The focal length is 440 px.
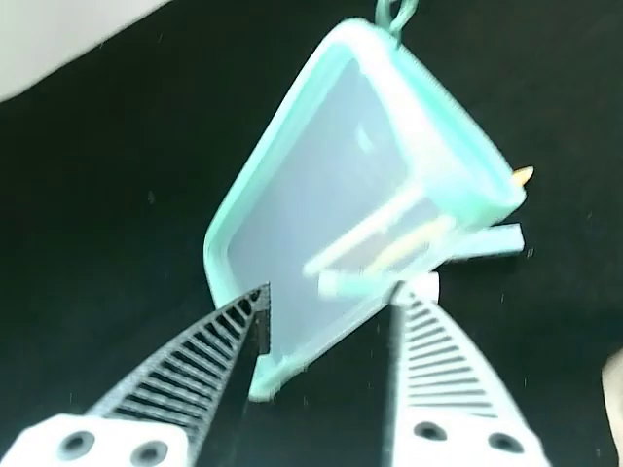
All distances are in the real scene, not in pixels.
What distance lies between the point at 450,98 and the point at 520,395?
0.702 ft

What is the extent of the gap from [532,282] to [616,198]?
8.6 centimetres

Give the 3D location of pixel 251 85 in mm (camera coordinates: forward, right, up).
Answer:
(360, -40, 116)

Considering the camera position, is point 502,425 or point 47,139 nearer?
point 502,425

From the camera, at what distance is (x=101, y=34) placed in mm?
391

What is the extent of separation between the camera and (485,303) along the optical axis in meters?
0.298

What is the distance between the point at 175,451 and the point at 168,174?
300 millimetres

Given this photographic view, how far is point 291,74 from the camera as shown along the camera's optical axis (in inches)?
14.14

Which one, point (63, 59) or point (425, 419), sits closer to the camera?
point (425, 419)

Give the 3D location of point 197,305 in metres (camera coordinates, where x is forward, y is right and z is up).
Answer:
(0.316, -0.074, -0.055)

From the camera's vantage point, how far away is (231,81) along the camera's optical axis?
364 mm

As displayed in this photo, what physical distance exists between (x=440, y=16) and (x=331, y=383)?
11.64 inches

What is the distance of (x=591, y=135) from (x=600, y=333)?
0.140m

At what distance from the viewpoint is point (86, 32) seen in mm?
393

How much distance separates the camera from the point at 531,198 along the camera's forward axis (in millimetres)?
313

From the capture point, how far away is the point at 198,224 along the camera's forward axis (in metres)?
0.333

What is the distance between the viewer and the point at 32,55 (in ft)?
1.279

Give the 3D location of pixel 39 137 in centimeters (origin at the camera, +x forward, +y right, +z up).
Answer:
(37.0, -21.8, 7.5)

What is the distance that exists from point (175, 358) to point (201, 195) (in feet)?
0.822

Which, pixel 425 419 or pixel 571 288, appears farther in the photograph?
pixel 571 288

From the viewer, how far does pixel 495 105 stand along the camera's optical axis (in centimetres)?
33.3
